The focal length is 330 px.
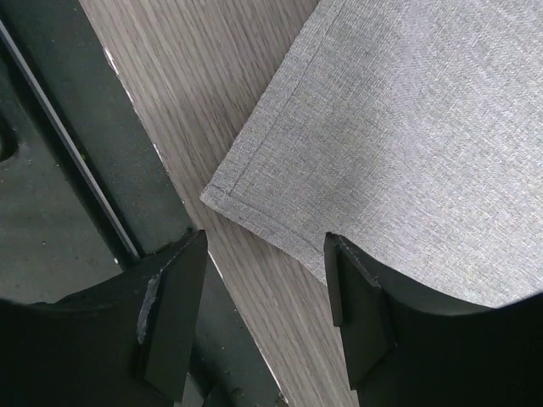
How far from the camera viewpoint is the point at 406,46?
0.15m

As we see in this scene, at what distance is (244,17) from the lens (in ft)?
0.45

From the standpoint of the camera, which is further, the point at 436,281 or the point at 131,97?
the point at 436,281

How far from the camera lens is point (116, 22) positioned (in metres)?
0.13

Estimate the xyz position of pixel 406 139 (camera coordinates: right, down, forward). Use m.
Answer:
(0.064, -0.031, 0.159)

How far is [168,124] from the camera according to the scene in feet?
0.48

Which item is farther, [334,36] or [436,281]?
[436,281]

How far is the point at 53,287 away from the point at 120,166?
68mm

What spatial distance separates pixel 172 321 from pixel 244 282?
0.08 meters

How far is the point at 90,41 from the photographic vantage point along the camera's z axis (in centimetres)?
14.7

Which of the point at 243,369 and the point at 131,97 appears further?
the point at 243,369

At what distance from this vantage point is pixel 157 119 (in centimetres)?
14.6

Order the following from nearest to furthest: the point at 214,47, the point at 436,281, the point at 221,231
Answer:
the point at 214,47, the point at 221,231, the point at 436,281

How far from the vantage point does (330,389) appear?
0.20m

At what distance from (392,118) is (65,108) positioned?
154mm

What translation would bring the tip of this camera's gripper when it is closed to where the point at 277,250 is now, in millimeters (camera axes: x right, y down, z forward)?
(5, 6, 21)

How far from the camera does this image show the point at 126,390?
0.07 m

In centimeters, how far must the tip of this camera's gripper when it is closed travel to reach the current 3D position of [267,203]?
2.2

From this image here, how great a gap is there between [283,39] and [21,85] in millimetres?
114

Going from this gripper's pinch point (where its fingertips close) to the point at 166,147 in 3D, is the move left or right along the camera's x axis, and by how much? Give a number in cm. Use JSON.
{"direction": "left", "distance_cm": 4.5}

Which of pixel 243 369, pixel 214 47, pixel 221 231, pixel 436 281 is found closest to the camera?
pixel 214 47

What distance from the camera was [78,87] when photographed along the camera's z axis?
153 millimetres

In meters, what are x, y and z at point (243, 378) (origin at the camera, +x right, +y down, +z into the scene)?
(-0.018, 0.110, 0.206)

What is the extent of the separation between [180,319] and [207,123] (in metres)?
0.08

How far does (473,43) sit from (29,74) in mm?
199

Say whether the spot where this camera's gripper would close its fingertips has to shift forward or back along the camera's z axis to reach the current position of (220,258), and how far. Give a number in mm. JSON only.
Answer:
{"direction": "forward", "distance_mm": 19}

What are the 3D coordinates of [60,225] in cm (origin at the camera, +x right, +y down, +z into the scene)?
(-10.0, 1.1, 15.6)
